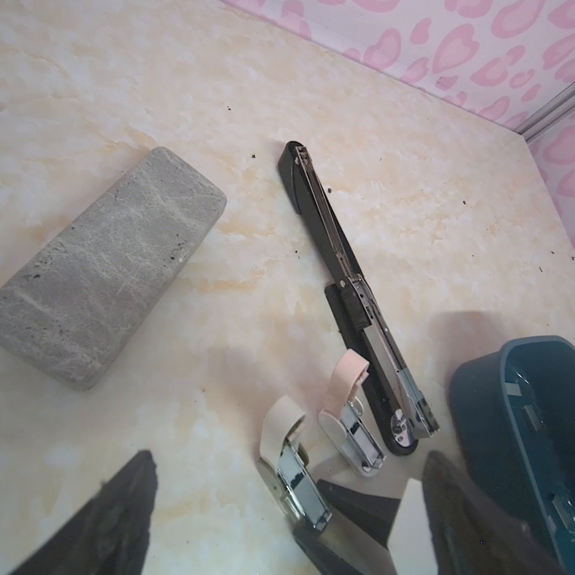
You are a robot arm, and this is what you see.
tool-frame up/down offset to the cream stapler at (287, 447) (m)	down: 0.101
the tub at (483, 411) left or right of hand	right
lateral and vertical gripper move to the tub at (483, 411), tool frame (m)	right: 0.178, then down: 0.137
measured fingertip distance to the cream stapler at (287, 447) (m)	0.133
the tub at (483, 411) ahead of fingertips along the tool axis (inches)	5.8
